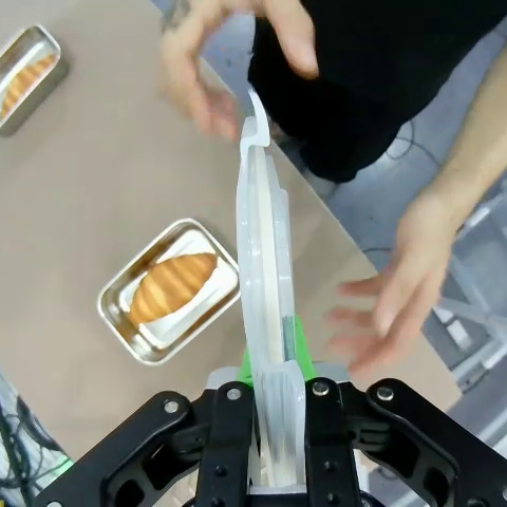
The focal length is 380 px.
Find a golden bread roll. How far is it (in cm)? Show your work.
Location: (174, 280)
Edge pixels: (160, 262), (182, 306)
Size in pixels = √((182 - 160)² + (306 - 262)²) = 49 px
Real size ≈ 6.5 cm
Distance = focal length · real size / size in pixels = 380 · 6.5 / 49 = 50.4 cm
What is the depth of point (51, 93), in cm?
51.3
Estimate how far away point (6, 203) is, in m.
0.514
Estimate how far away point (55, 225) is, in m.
0.521
